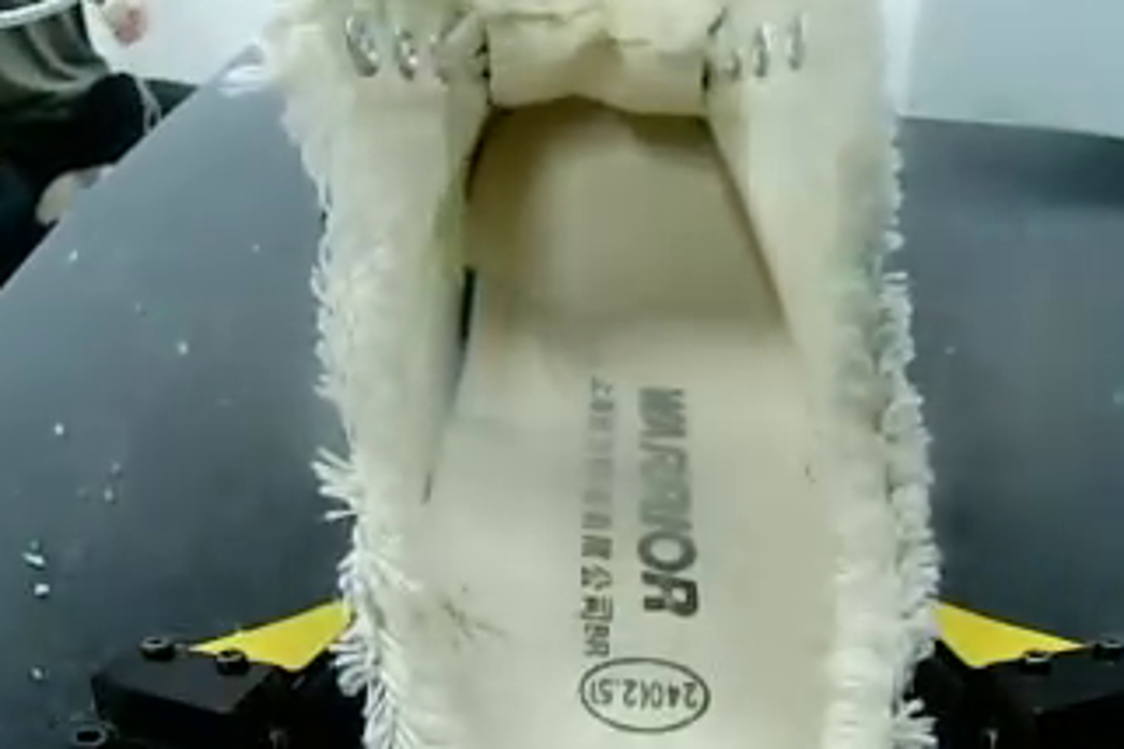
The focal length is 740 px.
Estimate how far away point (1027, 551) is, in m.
0.14
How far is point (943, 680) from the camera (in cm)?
7.9
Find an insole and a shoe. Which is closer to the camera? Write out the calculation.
Insole: pixel (632, 663), depth ≈ 9.2 cm
Shoe: pixel (593, 138), depth ≈ 17.1 cm
Depths: 9.2 < 17.1
Closer: insole
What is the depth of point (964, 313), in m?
0.20
